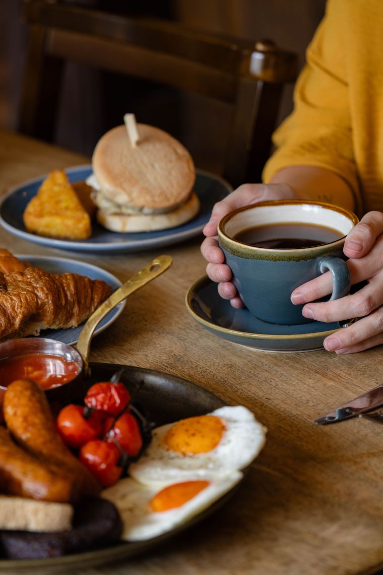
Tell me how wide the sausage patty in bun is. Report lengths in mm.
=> ~114 mm
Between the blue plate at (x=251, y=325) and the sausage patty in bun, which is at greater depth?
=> The sausage patty in bun
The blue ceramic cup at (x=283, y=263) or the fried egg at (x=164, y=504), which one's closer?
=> The fried egg
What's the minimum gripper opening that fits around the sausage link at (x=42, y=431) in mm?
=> ~26 mm
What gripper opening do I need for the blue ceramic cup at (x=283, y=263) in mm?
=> ~99 mm
